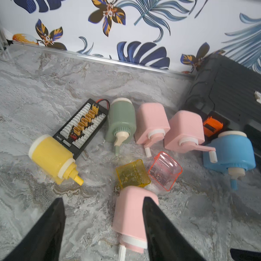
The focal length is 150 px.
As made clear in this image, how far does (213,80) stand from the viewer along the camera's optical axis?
436 millimetres

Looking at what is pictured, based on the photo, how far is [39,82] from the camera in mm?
365

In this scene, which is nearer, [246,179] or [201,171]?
[201,171]

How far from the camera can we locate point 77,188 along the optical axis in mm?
281

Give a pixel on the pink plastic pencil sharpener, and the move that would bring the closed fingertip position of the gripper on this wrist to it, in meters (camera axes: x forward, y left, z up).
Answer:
(131, 216), offset (0.123, -0.017, -0.070)

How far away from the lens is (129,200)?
8.99 inches

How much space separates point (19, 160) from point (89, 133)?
6.04 inches

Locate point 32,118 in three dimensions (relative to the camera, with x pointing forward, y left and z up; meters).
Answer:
(0.313, 0.236, 0.027)

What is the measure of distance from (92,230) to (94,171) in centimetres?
9.9

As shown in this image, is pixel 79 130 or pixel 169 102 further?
pixel 169 102

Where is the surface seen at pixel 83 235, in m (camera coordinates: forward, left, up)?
(0.252, 0.083, -0.171)

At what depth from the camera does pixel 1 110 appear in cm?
29.9

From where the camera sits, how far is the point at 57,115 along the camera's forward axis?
0.337 metres

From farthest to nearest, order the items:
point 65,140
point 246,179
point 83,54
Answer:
point 83,54 → point 246,179 → point 65,140

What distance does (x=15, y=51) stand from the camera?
1.281 ft

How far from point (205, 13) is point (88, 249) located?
59.4 cm

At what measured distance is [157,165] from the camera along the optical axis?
356 mm

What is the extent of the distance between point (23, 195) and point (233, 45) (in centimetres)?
69.2
